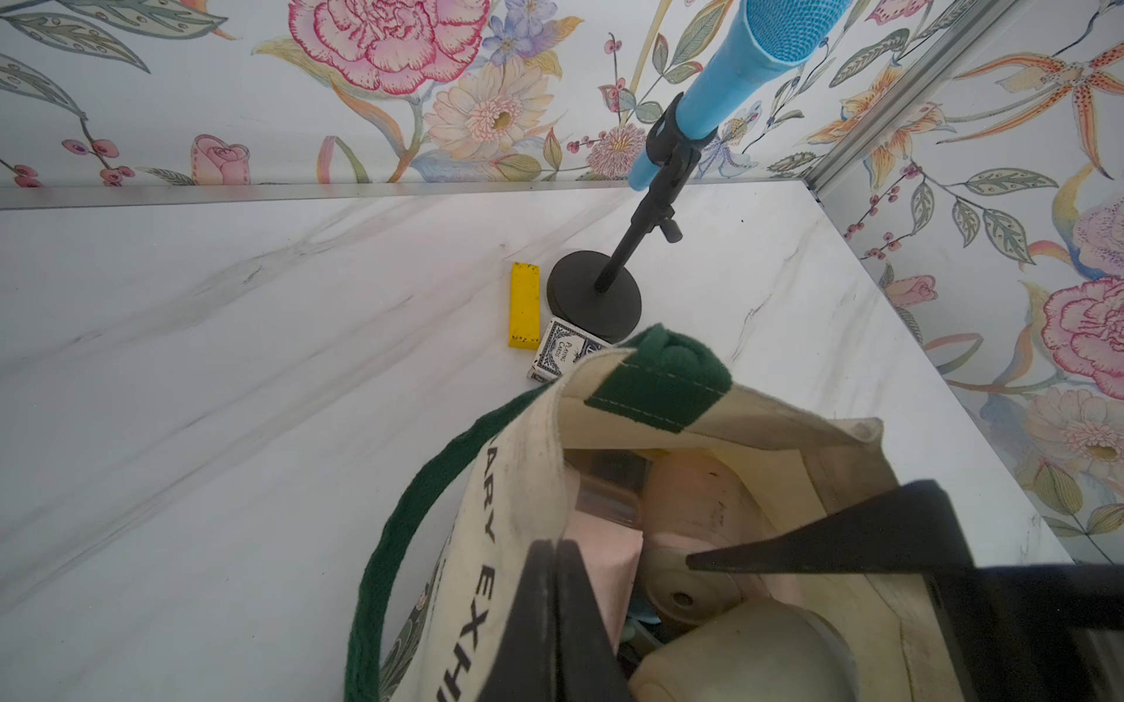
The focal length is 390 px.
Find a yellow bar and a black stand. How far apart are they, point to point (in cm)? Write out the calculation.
Yellow bar: at (524, 274), depth ≈ 41.7 cm
Black stand: at (590, 286), depth ≈ 43.2 cm
Offset in the image plane ≈ 7.2 cm
Depth offset = 43.2 − 41.7 = 1.5 cm
Distance = √(offset in the image plane² + depth offset²) = √(7.2² + 1.5²) = 7.4 cm
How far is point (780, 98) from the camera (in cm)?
55.8
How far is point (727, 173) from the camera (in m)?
0.664
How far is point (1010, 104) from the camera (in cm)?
53.4
